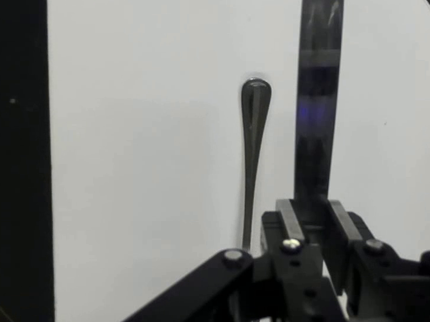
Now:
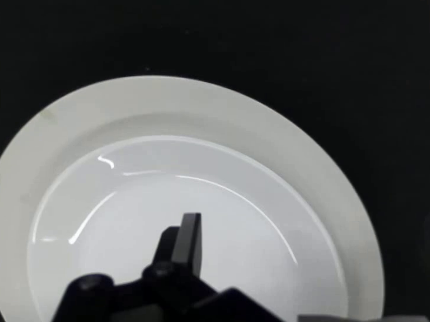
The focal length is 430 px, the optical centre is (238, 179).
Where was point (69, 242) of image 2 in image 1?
out of view
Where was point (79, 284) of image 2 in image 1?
on the gripper
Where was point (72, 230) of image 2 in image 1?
out of view
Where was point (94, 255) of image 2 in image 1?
out of view
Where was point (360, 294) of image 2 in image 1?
out of view
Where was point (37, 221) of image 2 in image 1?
out of view
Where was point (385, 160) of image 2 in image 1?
out of view
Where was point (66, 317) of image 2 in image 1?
on the gripper
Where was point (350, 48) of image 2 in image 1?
out of view
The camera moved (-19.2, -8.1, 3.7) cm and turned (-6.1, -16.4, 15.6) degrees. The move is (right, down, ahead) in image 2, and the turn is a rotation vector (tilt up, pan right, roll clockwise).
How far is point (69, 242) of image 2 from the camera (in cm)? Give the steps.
In image 1: out of view, so can't triangulate
Depth by eye ≈ 25.6 cm
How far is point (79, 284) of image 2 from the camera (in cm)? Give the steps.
In image 1: it moves with the camera, so can't triangulate
Depth by eye ≈ 10.3 cm
